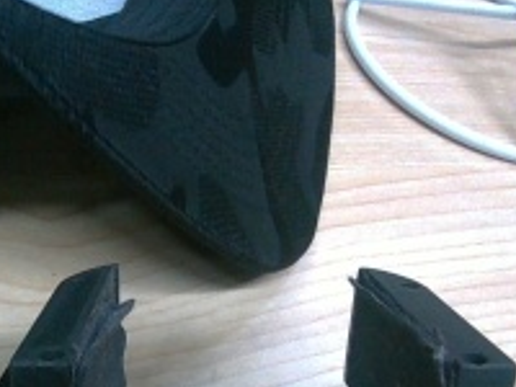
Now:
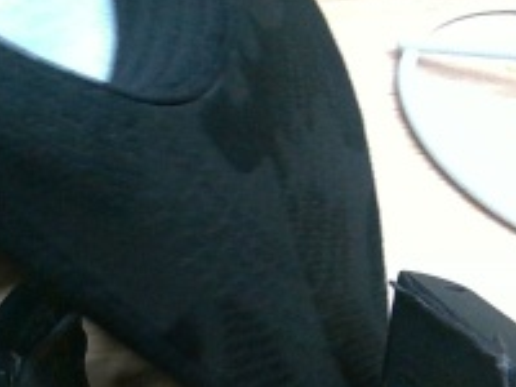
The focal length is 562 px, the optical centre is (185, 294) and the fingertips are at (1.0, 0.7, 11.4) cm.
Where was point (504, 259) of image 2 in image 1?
[417, 146]
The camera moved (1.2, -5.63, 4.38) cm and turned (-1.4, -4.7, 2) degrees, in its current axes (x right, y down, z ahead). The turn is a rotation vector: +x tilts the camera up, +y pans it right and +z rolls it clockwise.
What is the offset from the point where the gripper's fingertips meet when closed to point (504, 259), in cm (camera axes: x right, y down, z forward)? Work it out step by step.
Same point in image 1: (417, 146)
Lens distortion: small
With the camera's turn undone = (417, 146) rotated by (1.4, 4.7, -2) degrees = (469, 116)
Parallax in y = 116 - 259 = -143 px
Pixels from centre = 116 - 294 = -178 px
Depth = (focal length × move down - pixels from centre × move ahead) / parallax = (562 × (-5.63) - (-178) × 4.38) / (-143) = (-3164.06 - (-779.64)) / (-143) = -2384.42 / (-143) = 16.7 cm
Right of the camera = (x - centre x) × depth / focal length = (504 - 185) × 16.7 / 562 = 9.5 cm
Down from the camera = (y - centre y) × depth / focal length = (259 - 294) × 16.7 / 562 = -1.0 cm
From the fingertips = (right, down, depth) - fingertips = (9.5, -1.0, 16.7) - (1.0, 0.7, 11.4) = (8.5, -1.7, 5.3) cm
Would the fingertips close on that exact spot? no
